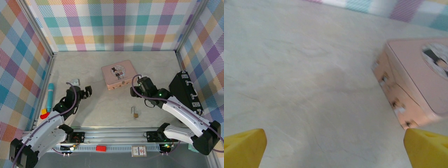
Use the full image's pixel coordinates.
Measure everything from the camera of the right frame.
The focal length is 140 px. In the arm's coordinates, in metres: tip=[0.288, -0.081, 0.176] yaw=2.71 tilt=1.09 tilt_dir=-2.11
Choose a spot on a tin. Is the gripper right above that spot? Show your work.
Tin: pixel (414, 82)
Where the gripper would land: (314, 163)
Gap right in the image ~ 0.159 m
Gap up in the image ~ 0.117 m
Image right, in the arm's axes = (cos(yaw), sin(yaw)) = (cos(2.71), sin(2.71)) = (-0.908, 0.418)
Image up, in the arm's axes = (-sin(yaw), cos(yaw)) = (-0.418, -0.908)
Move = gap right * image right + gap up * image up = 0.159 * (-0.908, 0.418) + 0.117 * (-0.418, -0.908) = (-0.193, -0.040) m
Target = tip + move = (0.288, -0.081) + (-0.193, -0.040) = (0.095, -0.121) m
Distance to move = sqrt((-0.193)**2 + (-0.040)**2) = 0.197 m
Lined up (within 0.02 m)? 0.197 >= 0.02, so no
